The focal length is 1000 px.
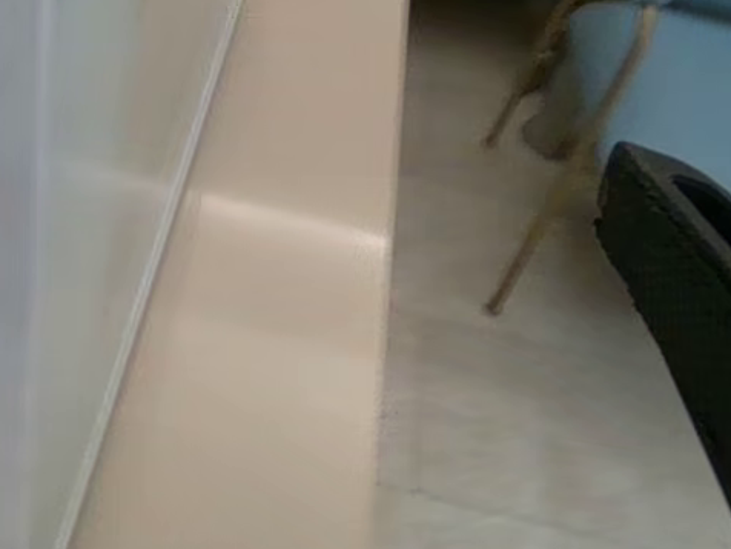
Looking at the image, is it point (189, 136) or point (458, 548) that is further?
point (458, 548)

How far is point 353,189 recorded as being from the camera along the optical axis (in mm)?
453

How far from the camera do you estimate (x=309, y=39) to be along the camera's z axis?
1.725 ft

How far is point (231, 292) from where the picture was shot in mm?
392

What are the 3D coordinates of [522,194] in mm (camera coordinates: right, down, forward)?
(282, -154, 1965)

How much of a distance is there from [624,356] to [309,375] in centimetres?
147.0

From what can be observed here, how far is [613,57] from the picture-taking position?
1.529m

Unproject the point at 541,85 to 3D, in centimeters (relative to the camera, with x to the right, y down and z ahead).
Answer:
(35.2, -39.6, 217.2)

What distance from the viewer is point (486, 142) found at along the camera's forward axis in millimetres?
2031

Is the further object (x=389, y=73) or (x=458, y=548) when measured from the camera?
(x=458, y=548)

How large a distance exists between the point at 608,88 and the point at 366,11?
0.996 m

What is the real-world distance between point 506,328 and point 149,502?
4.691ft

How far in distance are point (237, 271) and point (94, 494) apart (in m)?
0.116

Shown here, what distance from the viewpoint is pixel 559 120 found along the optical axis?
75.91 inches

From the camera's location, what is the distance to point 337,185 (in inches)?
17.78

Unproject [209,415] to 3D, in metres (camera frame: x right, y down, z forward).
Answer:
(-0.055, 0.049, 0.352)

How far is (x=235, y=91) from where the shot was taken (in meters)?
0.481

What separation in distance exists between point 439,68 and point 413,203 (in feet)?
1.435

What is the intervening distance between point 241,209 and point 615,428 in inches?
52.81

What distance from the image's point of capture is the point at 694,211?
0.120 m
